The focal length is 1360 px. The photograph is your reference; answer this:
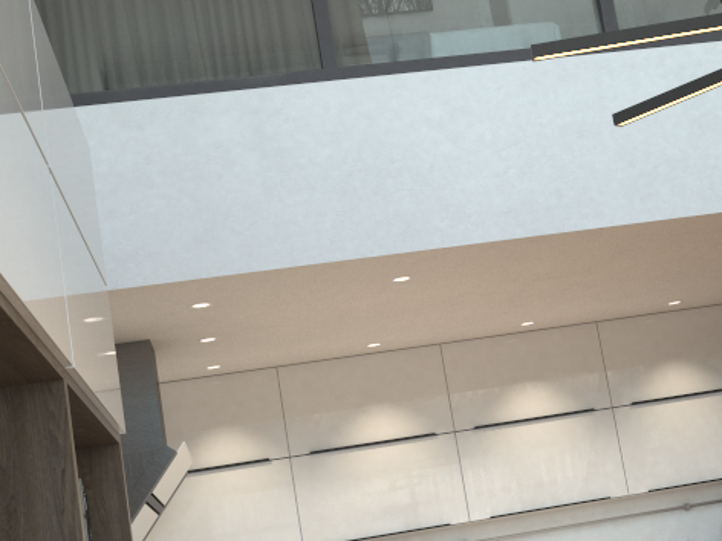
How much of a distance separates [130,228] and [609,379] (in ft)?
10.2

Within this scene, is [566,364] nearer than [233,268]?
No

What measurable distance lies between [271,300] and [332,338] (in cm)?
105

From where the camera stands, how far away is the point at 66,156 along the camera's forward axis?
9.96ft

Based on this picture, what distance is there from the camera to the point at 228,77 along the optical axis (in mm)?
5239

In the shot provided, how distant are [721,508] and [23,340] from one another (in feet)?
19.2

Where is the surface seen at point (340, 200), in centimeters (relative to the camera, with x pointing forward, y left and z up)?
(510, 7, 26)

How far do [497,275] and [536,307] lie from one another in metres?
0.90

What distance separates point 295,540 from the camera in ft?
22.4

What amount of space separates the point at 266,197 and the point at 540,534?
3.04m

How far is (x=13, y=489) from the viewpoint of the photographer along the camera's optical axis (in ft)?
8.19

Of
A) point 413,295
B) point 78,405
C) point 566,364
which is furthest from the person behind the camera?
point 566,364

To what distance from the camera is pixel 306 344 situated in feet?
21.6

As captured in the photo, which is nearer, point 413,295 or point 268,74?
point 268,74

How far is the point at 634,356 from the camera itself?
719cm

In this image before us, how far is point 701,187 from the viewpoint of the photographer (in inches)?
206

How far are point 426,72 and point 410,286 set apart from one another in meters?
0.92

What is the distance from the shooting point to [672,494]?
734cm

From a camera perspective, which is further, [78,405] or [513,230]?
[513,230]

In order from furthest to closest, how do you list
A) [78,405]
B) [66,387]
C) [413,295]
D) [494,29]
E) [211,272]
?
[413,295] → [494,29] → [211,272] → [78,405] → [66,387]

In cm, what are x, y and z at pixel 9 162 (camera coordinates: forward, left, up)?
(212, 53, 16)

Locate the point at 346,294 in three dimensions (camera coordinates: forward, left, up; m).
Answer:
(5.62, 0.06, -0.10)

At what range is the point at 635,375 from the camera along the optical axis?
7161 mm
